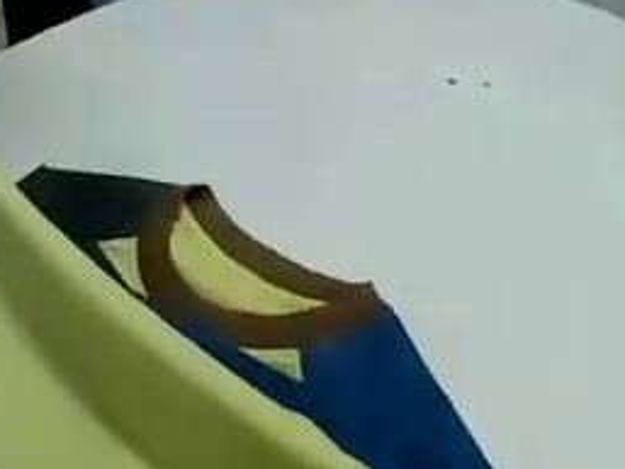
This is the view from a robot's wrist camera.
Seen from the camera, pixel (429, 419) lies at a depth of 196 millimetres.
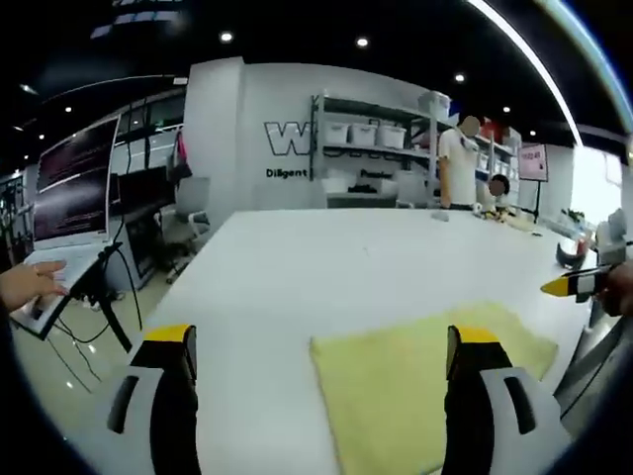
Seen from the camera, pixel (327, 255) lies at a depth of 545 millimetres.
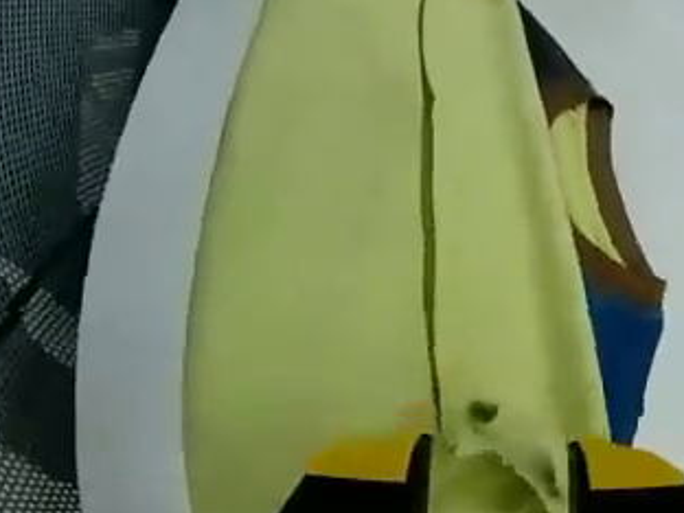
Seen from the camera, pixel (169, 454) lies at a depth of 142 millimetres.
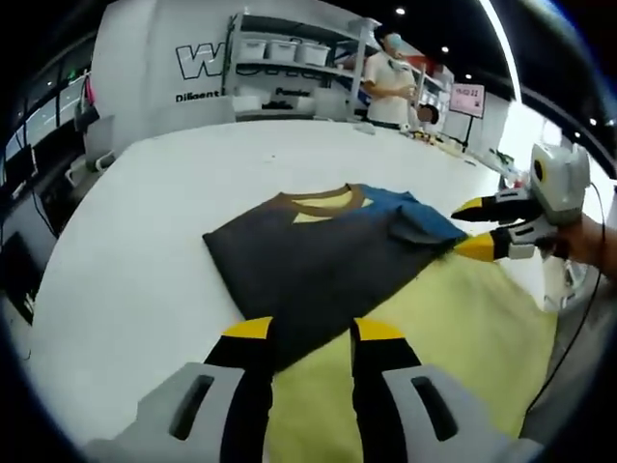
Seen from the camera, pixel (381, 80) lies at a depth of 1177 millimetres.
